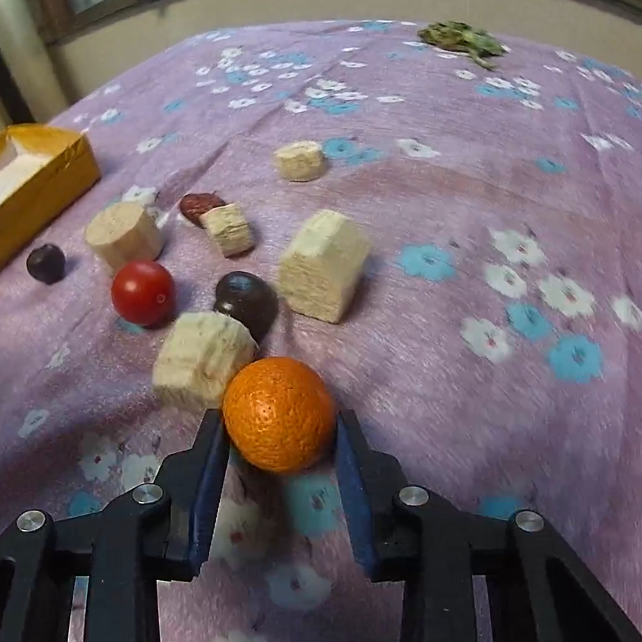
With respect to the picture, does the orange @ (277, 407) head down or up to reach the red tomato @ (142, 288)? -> up
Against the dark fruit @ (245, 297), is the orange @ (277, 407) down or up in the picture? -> down
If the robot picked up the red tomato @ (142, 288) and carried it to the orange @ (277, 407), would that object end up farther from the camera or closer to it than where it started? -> closer
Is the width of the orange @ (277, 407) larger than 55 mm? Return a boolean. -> false
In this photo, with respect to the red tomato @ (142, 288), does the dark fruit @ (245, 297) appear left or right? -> right
